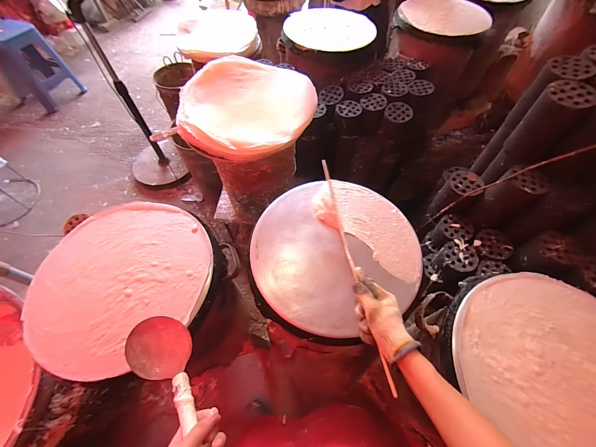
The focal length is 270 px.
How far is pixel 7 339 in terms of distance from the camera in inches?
29.99

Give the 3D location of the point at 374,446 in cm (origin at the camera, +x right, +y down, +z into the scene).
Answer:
(14.5, 42.4, 50.8)

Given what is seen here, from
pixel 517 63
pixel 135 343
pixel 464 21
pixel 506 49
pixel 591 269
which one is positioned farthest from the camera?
pixel 506 49

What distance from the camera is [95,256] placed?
59.7cm

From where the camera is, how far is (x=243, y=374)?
3.867 feet

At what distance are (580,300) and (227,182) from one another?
94.3cm

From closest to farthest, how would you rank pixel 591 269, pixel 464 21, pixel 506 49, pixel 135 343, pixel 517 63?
pixel 135 343, pixel 591 269, pixel 464 21, pixel 517 63, pixel 506 49

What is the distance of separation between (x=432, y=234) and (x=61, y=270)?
104.3 centimetres

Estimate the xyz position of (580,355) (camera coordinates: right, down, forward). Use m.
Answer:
(0.504, 0.236, 0.475)

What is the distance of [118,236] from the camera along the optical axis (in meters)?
0.627

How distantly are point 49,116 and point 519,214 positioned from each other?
116.34 inches

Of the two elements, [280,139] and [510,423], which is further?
[280,139]

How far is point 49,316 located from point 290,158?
0.698 m

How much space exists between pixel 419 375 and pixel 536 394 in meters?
0.246

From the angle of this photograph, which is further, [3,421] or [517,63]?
[517,63]

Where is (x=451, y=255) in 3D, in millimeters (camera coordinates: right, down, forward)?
(465, 97, 806)

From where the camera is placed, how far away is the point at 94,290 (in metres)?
0.548

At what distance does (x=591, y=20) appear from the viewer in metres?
1.038

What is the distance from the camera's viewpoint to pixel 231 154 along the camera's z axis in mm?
709

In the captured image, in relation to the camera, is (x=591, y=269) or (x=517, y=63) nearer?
(x=591, y=269)

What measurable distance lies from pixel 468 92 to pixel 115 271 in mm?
1919

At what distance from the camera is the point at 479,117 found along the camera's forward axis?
150.8 cm

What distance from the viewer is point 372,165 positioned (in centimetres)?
106.4
